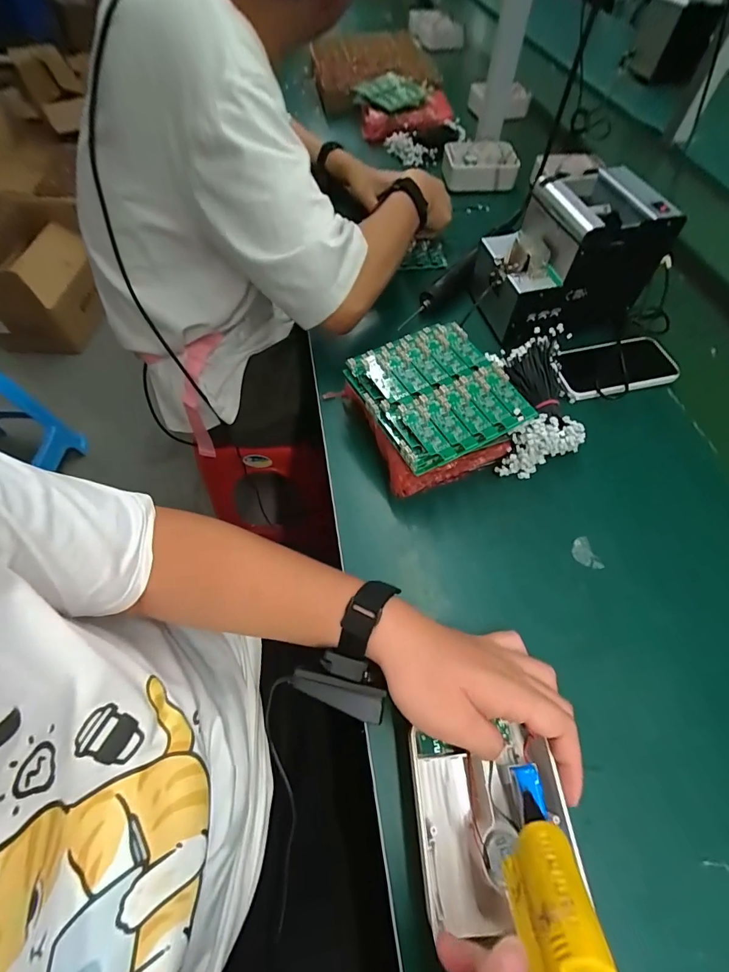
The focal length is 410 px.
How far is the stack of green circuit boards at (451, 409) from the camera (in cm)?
41.5
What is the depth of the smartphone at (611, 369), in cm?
51.6
